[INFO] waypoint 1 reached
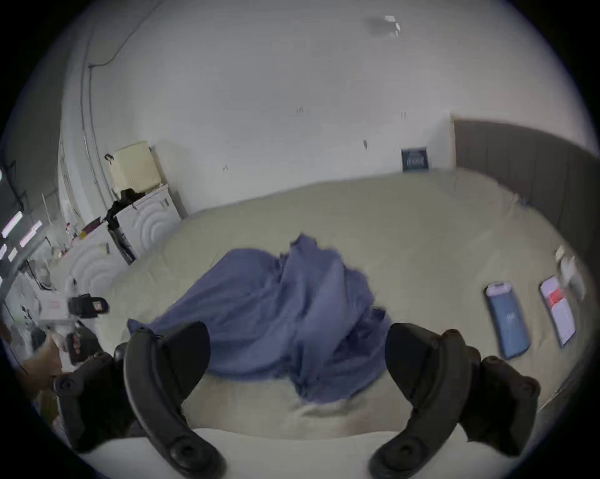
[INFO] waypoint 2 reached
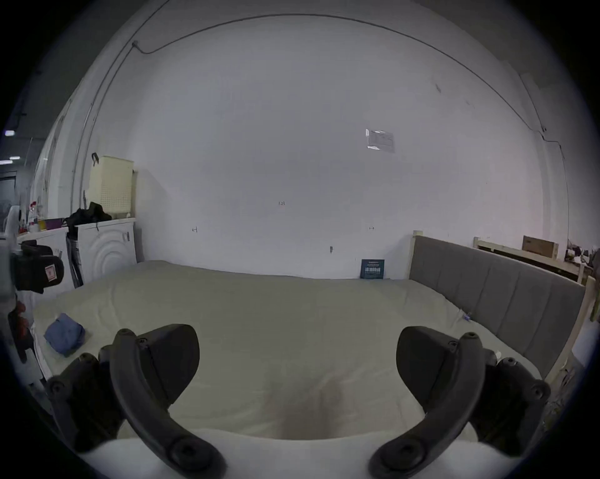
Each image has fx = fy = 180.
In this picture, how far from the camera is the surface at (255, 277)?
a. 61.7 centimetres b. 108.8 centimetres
b
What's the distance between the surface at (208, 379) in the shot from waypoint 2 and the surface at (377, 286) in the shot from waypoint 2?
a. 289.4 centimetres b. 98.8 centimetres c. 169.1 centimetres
b
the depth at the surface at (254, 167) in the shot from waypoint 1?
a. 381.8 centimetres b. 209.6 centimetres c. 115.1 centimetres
c
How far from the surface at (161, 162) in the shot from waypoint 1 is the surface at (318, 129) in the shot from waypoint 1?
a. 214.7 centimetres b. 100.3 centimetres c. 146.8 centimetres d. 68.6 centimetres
c
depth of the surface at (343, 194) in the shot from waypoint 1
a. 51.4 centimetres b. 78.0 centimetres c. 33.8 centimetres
b
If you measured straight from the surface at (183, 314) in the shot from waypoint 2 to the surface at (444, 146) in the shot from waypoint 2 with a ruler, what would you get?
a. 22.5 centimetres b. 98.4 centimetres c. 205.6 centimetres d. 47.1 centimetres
c
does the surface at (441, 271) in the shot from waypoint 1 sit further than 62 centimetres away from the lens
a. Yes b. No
b
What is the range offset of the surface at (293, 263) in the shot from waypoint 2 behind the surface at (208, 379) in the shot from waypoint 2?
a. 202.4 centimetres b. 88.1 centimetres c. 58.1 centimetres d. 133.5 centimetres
b
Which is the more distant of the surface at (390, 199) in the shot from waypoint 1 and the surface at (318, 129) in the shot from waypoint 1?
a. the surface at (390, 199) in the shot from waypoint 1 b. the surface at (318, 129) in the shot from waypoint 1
b
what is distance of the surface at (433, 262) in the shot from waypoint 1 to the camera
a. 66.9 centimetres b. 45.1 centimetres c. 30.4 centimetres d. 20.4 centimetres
c
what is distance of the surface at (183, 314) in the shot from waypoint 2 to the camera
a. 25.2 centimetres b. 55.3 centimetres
b
